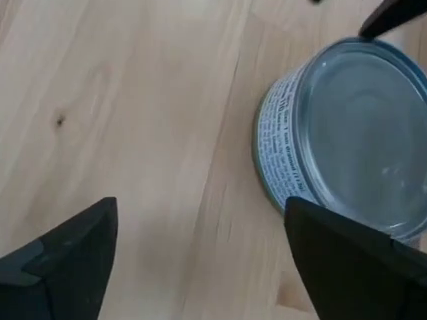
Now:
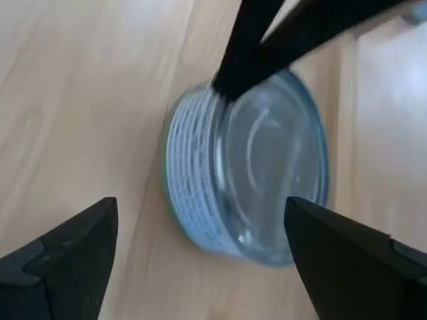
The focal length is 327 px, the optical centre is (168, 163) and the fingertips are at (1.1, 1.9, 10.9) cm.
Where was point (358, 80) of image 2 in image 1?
out of view
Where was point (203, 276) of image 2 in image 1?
[276, 239]
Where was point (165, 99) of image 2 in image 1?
[236, 52]
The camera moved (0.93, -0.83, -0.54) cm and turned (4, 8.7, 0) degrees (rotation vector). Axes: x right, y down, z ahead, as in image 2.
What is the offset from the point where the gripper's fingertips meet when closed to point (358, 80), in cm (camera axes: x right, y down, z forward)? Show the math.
Match in image 1: out of view, so can't triangulate
Depth ≈ 24.8 cm
Right of the camera ≈ 14.6 cm
Down from the camera ≈ -6.4 cm
From the fingertips = (right, down, depth) - fingertips = (14.6, -6.4, 24.8) - (1.1, 1.9, 10.9) = (13.5, -8.3, 13.9) cm
Is that point where the fingertips would close? no
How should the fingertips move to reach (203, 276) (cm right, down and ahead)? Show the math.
Match in image 1: (276, 239)
Lens distortion: small
With the camera's turn undone = (276, 239) rotated by (-4, -8.7, 0) degrees = (225, 260)
Disparity in x = 225 - 203 = 22 px
Pixels from centre = 225 - 168 = 57 px
Depth = (focal length * move right - pixels from centre * move ahead) / disparity = (327 * 0.93 - 57 * (-0.54)) / 22 = (304.11 - (-30.78)) / 22 = 334.89 / 22 = 15.2 cm
Right of the camera = (x - centre x) * depth / focal length = (203 - 168) * 15.2 / 327 = 1.6 cm
Down from the camera = (y - centre y) * depth / focal length = (276 - 163) * 15.2 / 327 = 5.3 cm
From the fingertips = (right, down, depth) - fingertips = (1.6, 5.3, 15.2) - (1.1, 1.9, 10.9) = (0.5, 3.4, 4.3) cm
Is that point where the fingertips would close? no
